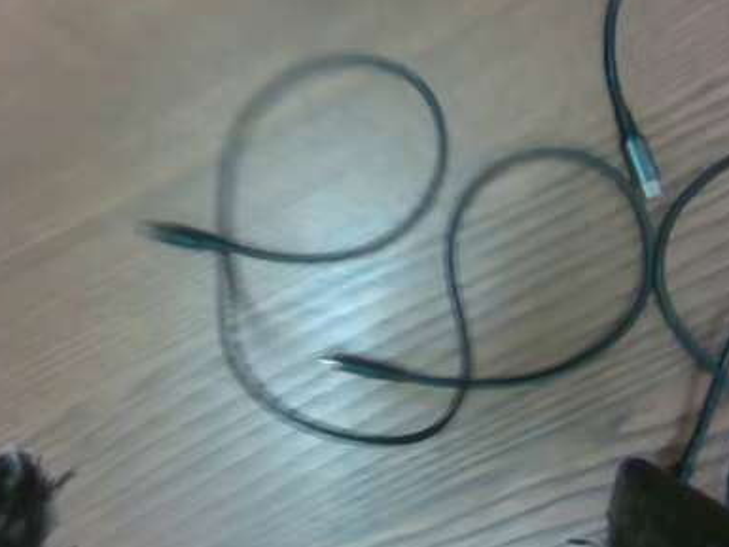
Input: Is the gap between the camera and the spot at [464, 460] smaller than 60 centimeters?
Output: yes
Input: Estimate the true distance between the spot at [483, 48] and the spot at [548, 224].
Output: That's roughly 9.7 centimeters.
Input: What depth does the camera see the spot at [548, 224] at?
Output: Somewhere near 31.2 centimeters.
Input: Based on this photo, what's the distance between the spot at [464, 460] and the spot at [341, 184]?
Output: The distance is about 15.5 centimeters.
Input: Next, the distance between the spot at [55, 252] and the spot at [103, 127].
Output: It comes to 7.7 centimeters.
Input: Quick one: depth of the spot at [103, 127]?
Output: Around 34.2 centimeters.
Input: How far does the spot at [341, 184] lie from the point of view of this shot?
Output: Maybe 32.5 centimeters.
